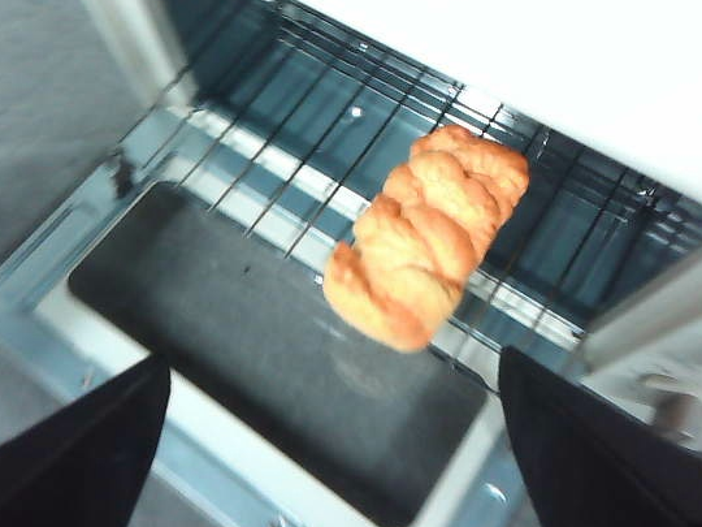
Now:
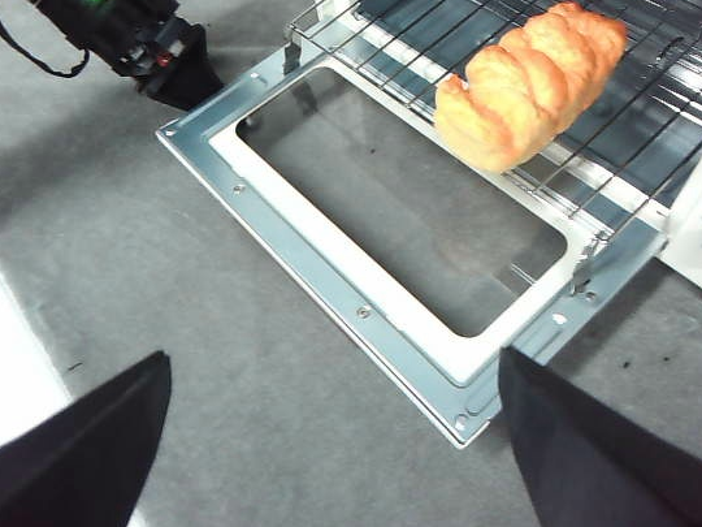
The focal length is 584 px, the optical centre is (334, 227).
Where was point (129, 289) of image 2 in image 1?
out of view
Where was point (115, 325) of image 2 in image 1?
out of view
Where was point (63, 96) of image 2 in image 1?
out of view
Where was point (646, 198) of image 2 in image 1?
[566, 338]
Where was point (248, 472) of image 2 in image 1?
out of view
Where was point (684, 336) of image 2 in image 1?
hidden
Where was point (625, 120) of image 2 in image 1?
hidden
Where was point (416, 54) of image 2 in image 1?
[277, 157]
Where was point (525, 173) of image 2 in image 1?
hidden
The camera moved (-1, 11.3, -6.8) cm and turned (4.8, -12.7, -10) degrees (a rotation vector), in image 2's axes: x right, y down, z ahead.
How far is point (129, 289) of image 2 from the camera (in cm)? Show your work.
Match in image 1: out of view, so can't triangulate
Depth by eye ≈ 40.5 cm
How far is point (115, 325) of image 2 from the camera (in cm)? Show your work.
Match in image 1: out of view, so can't triangulate
Depth by eye ≈ 39.1 cm
